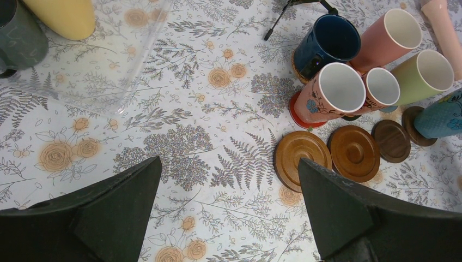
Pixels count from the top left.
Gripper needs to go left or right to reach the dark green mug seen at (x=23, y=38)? left
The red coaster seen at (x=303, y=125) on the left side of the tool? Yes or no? no
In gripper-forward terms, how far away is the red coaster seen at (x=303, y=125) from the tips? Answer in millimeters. 209
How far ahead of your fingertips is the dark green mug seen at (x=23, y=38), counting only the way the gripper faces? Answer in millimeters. 213
